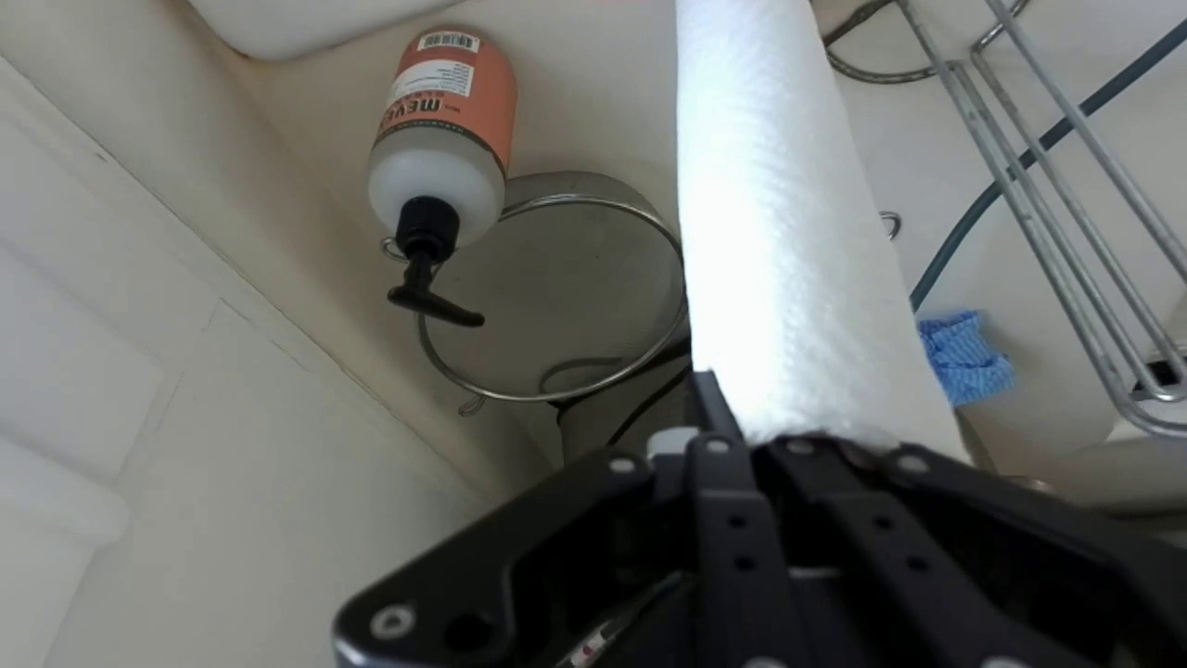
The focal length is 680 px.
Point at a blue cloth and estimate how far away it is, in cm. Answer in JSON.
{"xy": [970, 356], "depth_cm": 54.9}
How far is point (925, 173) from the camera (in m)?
0.453
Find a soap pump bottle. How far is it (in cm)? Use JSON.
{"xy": [473, 111], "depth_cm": 31.9}
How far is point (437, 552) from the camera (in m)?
0.098
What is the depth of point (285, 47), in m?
0.365
